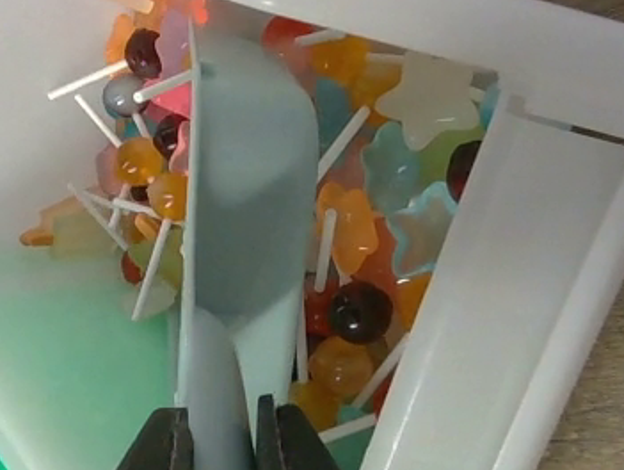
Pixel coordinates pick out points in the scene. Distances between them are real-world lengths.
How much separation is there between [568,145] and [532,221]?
0.040 feet

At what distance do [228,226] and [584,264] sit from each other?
2.15 inches

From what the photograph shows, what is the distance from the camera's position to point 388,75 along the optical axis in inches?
6.05

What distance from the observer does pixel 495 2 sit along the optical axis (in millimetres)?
92

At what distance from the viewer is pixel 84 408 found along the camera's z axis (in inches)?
6.63

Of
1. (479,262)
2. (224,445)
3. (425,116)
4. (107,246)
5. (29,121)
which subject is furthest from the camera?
(107,246)

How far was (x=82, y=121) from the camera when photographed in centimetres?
22.0

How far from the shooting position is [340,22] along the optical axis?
9.6 centimetres

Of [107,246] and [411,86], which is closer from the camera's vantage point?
[411,86]

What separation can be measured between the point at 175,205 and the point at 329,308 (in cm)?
5.3

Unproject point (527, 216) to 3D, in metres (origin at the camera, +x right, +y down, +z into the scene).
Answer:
(0.030, -0.003, 0.104)

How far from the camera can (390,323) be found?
16.1 centimetres

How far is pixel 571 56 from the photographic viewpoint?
0.09m

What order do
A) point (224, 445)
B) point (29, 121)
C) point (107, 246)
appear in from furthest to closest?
point (107, 246) > point (29, 121) > point (224, 445)

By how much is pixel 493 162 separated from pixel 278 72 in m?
0.05

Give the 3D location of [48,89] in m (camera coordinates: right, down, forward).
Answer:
(-0.082, -0.045, 0.207)

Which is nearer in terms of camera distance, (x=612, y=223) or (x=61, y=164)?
(x=612, y=223)

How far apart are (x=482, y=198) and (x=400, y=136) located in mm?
53

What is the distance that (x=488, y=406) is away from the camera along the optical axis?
0.385 feet

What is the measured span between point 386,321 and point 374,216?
0.02 meters

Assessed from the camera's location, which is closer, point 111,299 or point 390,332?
point 390,332

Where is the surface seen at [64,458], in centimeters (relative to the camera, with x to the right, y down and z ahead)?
(-5.5, 5.0, 15.2)

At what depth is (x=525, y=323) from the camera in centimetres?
11.1
